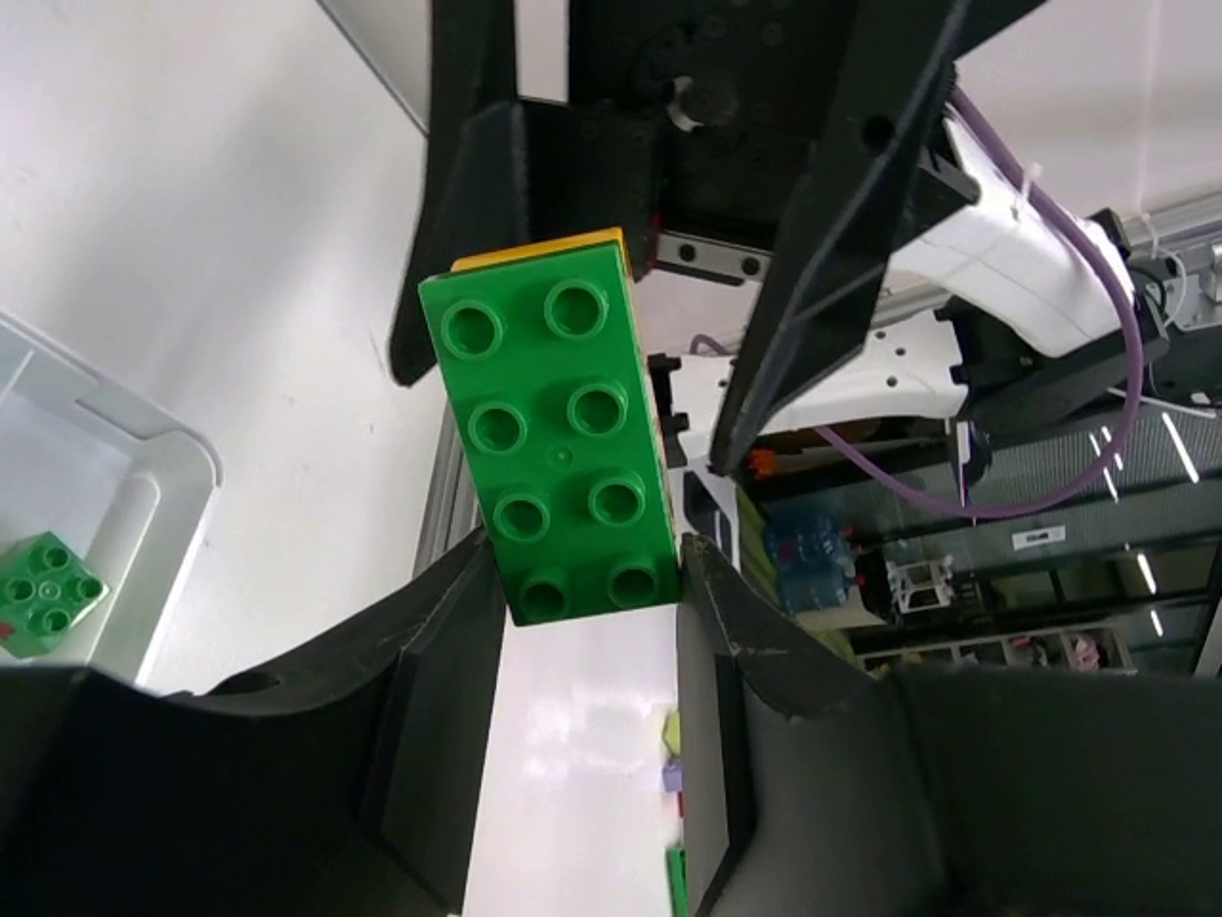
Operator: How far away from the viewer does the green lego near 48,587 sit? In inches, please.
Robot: The green lego near 48,587 sits about 10 inches away.
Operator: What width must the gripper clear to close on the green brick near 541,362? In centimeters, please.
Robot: Somewhere near 3 centimeters.
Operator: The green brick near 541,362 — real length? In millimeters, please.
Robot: Around 61 millimeters long.
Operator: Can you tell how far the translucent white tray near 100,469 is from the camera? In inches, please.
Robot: That's 12 inches.
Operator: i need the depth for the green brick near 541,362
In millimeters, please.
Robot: 118 millimeters or so.
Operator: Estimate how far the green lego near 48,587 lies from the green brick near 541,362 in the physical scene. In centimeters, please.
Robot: Best guess: 25 centimeters.
